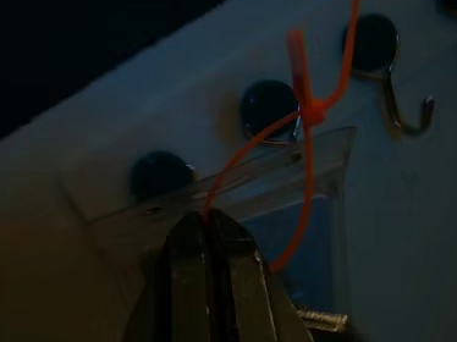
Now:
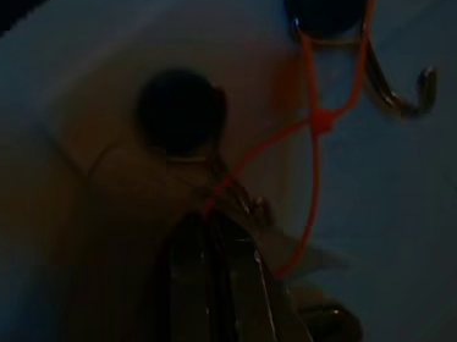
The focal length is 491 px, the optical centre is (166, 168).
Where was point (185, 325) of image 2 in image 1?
on the gripper
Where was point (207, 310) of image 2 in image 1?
on the gripper
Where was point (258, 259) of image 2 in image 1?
on the gripper
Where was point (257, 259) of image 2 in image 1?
on the gripper
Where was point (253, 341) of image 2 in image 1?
on the gripper
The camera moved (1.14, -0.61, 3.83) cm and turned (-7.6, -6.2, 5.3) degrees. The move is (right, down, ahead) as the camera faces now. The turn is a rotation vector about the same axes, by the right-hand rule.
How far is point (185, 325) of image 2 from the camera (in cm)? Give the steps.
Match in image 1: it moves with the camera, so can't triangulate
Depth ≈ 7.4 cm
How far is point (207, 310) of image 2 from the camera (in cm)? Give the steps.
Match in image 1: it moves with the camera, so can't triangulate
Depth ≈ 7.7 cm
